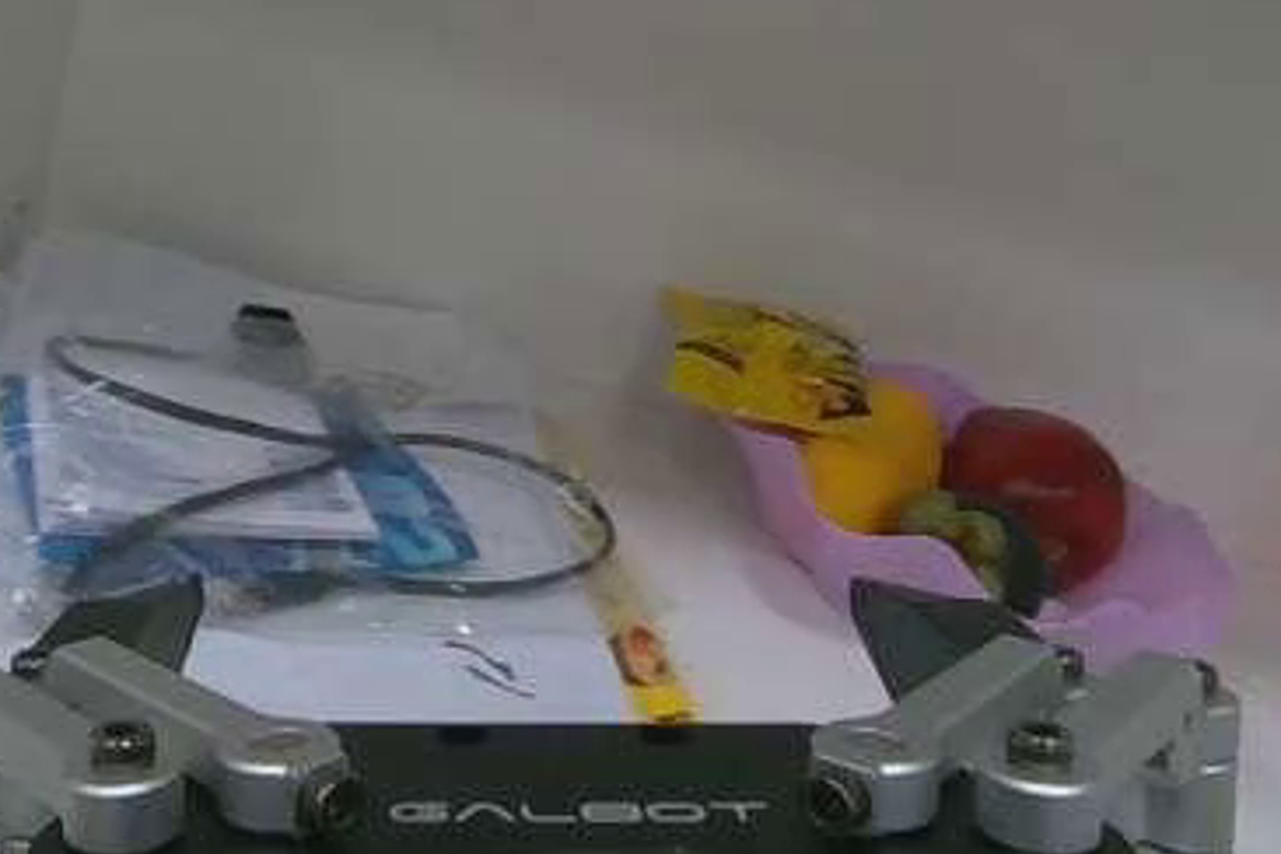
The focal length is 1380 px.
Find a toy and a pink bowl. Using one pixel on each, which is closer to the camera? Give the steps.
Toy: at (1034, 463), depth ≈ 56.4 cm
Pink bowl: at (1174, 621), depth ≈ 50.9 cm
Depths: 50.9 < 56.4
Closer to the camera: pink bowl
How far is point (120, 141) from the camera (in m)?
0.63
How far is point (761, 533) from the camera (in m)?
0.58
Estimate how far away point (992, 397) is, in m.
0.67
